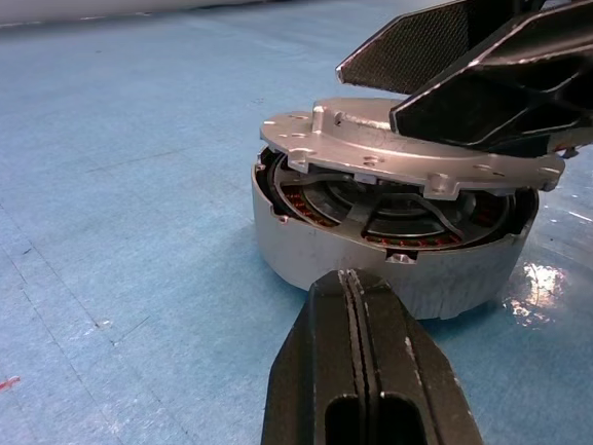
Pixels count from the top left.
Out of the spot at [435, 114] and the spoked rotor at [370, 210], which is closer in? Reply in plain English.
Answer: Should be the spot at [435, 114].
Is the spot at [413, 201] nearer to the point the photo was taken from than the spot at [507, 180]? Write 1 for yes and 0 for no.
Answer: 0
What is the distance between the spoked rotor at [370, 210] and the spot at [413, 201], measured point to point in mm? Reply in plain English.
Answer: Approximately 15 mm.
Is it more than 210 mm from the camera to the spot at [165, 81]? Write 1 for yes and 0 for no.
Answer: 1
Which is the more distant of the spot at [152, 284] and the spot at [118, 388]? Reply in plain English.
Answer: The spot at [152, 284] is further.
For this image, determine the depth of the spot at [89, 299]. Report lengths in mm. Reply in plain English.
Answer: Estimated at 129 mm.
